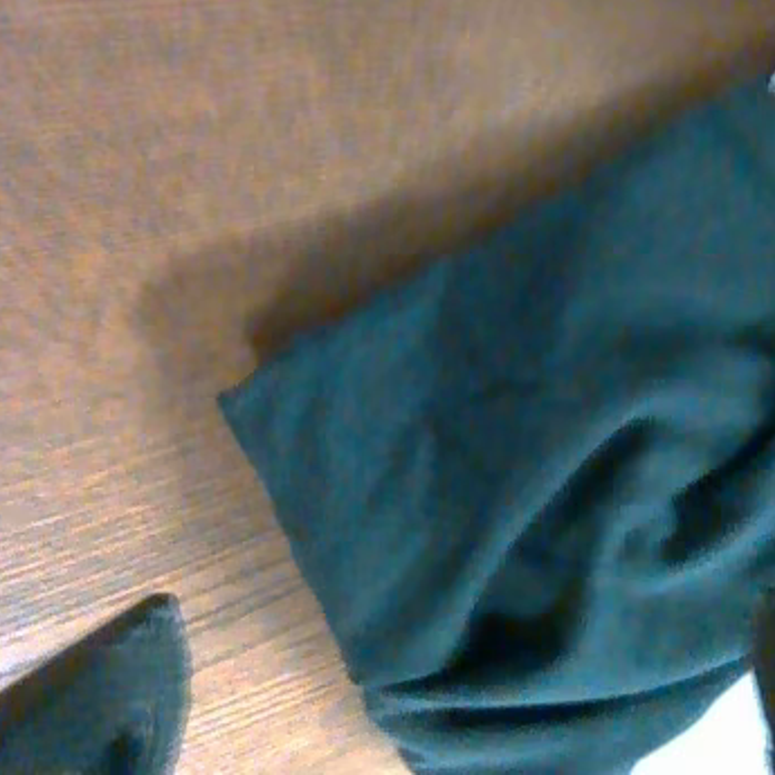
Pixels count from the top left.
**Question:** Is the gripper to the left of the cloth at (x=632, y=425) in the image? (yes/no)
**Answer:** Yes.

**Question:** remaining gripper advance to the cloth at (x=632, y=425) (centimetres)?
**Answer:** Approx. 8.1 centimeters.

